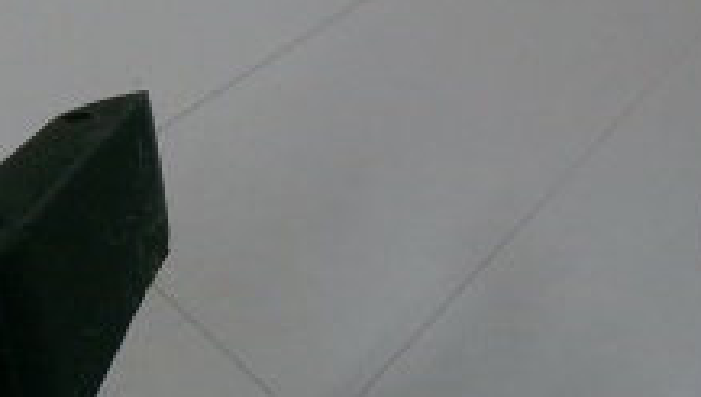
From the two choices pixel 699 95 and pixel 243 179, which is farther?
pixel 699 95

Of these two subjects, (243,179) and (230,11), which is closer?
(243,179)

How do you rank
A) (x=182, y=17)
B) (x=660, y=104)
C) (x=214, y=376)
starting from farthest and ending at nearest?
1. (x=182, y=17)
2. (x=660, y=104)
3. (x=214, y=376)

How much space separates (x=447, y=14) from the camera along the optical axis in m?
0.225

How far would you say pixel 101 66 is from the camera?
0.679 ft

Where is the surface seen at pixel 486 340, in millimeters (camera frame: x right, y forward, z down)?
(30, 151, 31)

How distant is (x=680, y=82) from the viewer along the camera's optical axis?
0.675ft

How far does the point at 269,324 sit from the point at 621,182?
0.098 m

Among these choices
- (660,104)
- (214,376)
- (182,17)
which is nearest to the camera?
(214,376)

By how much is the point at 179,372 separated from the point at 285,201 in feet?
0.162

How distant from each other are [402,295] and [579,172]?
62 millimetres

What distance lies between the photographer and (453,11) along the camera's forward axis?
226 millimetres

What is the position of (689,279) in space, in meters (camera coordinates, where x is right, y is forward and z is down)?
(0.081, 0.161, 0.019)

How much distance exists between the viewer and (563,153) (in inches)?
7.35

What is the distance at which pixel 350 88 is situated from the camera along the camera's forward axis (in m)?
0.202

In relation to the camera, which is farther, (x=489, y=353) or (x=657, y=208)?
(x=657, y=208)

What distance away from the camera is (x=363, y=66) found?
0.682 feet

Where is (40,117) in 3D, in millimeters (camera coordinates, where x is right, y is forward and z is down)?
(-83, 193, -22)

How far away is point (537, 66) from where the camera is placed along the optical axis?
20.9 cm

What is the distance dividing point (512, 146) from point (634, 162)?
33 millimetres

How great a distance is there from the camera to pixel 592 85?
0.671 feet

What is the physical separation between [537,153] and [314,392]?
0.291 feet
